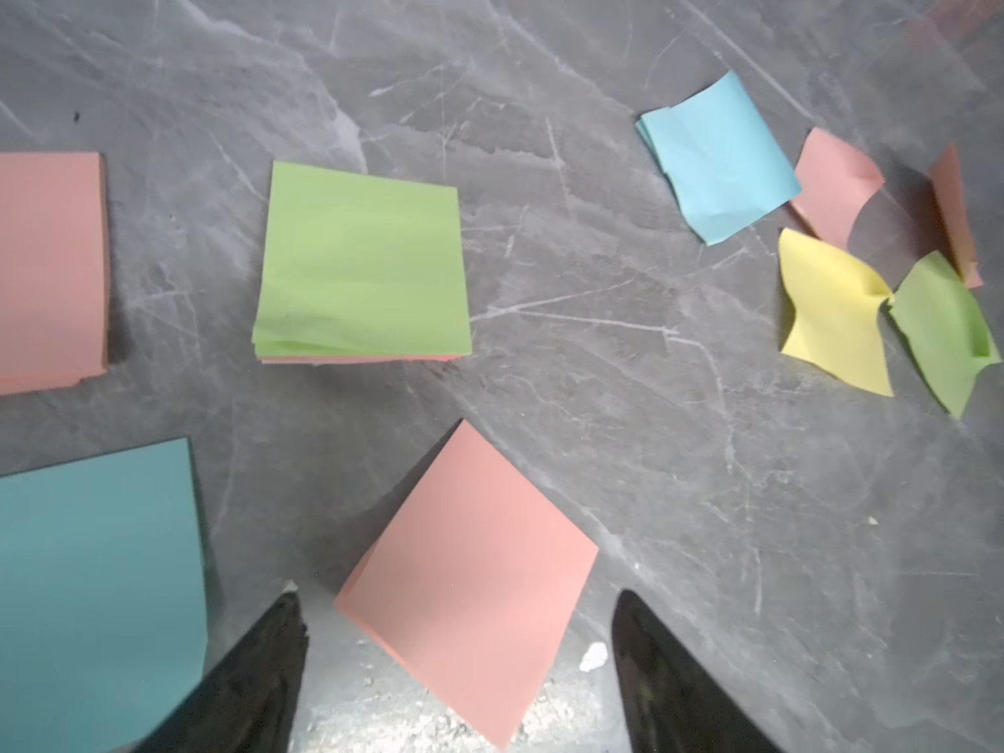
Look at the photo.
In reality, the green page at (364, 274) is 2.9 inches wide.
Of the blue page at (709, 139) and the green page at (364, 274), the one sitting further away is the blue page.
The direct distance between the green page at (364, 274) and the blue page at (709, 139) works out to 8.5 inches.
